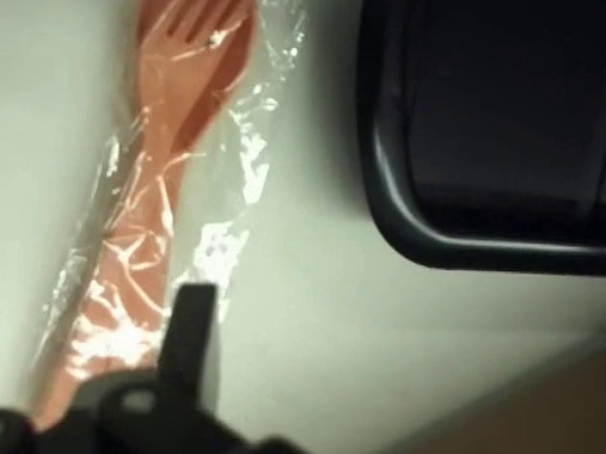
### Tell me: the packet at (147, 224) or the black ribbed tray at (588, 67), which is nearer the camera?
the packet

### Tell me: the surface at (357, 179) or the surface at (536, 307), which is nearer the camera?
the surface at (357, 179)

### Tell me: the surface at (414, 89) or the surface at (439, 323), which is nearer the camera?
the surface at (414, 89)

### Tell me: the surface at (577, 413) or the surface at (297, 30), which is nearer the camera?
the surface at (297, 30)

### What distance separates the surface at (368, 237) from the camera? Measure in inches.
~12.0 inches

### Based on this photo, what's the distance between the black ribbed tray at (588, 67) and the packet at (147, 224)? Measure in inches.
~6.9 inches

